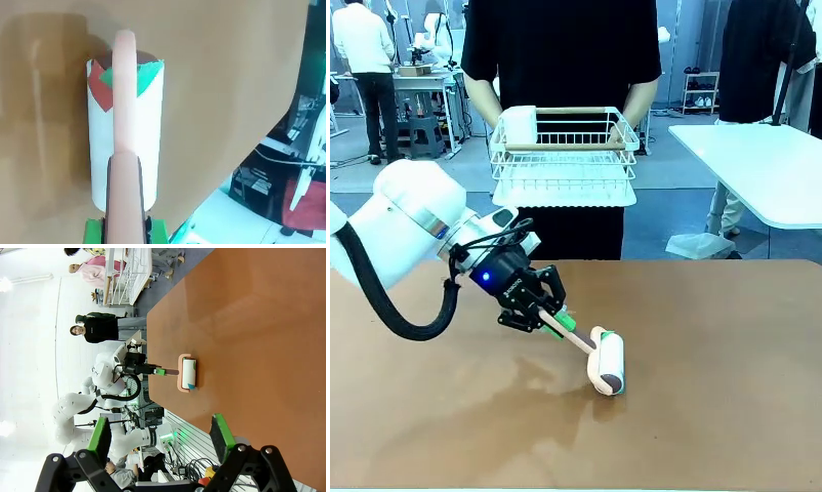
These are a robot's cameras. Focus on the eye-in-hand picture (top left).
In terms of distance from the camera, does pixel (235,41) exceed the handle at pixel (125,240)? yes
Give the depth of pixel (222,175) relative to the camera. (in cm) 48.4cm
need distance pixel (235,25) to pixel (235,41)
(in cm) 2.0cm
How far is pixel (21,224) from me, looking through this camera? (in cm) 21.0cm
